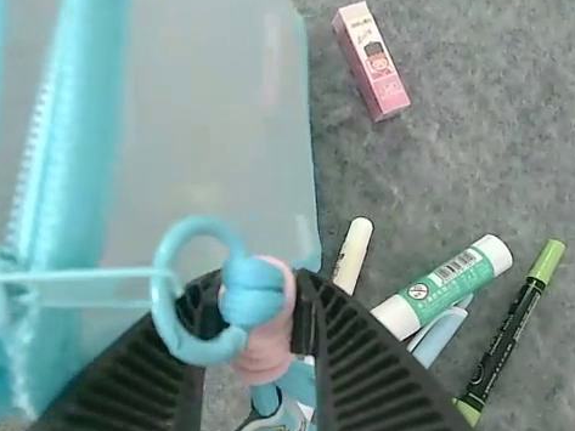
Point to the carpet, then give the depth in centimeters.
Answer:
(545,94), 30.5 centimeters

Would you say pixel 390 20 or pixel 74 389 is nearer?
pixel 74 389

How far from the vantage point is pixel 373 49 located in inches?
10.80

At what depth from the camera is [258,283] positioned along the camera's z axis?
11.7 centimetres

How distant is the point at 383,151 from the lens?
28.3 cm

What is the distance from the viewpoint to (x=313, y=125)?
278mm

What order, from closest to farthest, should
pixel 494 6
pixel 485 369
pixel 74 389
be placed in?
pixel 74 389 → pixel 485 369 → pixel 494 6

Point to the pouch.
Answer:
[185, 94]

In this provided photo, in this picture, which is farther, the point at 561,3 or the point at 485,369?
the point at 561,3

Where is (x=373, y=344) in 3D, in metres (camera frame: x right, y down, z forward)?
(0.017, 0.025, 0.106)

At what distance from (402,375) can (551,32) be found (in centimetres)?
28.4

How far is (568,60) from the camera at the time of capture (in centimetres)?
31.0

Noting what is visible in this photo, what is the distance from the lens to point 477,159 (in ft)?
0.960

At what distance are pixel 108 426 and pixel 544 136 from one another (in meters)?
0.286

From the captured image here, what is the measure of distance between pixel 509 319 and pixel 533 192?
71mm

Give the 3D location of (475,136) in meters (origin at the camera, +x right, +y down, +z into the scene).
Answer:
(0.102, -0.043, 0.294)

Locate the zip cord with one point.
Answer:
(257, 278)

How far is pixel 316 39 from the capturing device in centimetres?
28.4

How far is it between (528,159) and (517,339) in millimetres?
97

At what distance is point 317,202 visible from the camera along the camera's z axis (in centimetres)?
27.5
